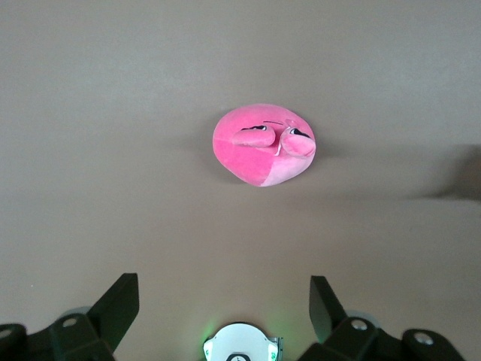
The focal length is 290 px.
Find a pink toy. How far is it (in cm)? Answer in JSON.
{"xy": [264, 143], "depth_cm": 41.5}
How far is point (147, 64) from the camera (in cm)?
56.3
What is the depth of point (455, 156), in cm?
57.5
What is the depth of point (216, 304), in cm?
69.1
